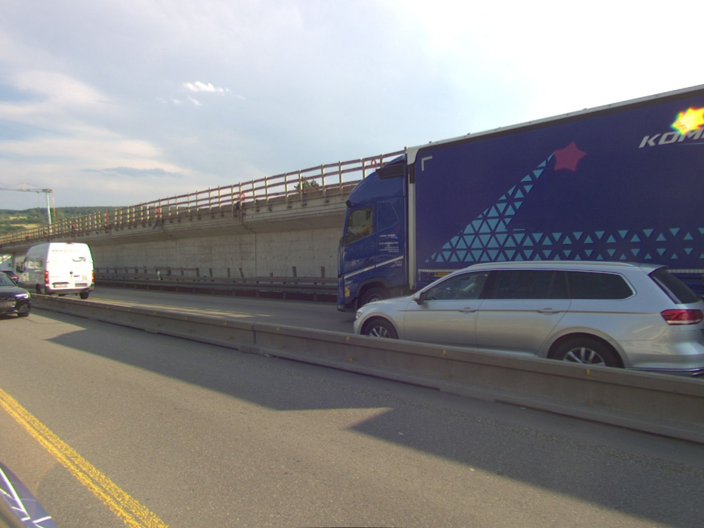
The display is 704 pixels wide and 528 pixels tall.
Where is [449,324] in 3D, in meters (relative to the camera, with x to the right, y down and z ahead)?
(1.26, 0.75, 5.66)

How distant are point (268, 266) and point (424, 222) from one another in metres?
17.2

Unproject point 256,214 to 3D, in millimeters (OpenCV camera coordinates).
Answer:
(-5284, -2674, 24367)

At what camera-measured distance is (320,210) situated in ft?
68.7

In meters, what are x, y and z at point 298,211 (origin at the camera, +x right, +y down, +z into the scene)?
(-2.68, -2.55, 22.07)

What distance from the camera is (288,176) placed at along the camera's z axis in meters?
22.4

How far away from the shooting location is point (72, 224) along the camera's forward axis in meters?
45.0

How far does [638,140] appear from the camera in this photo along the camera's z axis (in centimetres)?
695

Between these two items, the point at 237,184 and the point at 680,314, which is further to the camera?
the point at 237,184

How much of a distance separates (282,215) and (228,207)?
4.98 meters

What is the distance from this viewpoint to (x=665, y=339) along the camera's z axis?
420 centimetres

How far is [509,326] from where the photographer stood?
5.14 meters

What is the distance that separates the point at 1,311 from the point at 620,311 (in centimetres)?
1701

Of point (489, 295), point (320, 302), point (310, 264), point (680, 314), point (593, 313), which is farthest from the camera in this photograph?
point (310, 264)

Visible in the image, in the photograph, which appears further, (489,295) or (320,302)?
(320,302)

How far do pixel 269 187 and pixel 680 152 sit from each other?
19350 mm

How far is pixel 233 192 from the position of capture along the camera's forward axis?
83.7ft

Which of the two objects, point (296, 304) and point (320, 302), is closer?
point (296, 304)

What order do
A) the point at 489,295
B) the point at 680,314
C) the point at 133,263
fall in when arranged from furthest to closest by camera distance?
the point at 133,263, the point at 489,295, the point at 680,314

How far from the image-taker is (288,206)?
22.4m

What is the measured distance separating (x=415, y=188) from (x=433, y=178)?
565 millimetres

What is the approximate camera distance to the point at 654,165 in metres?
6.79

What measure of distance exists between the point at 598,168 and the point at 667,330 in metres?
4.03
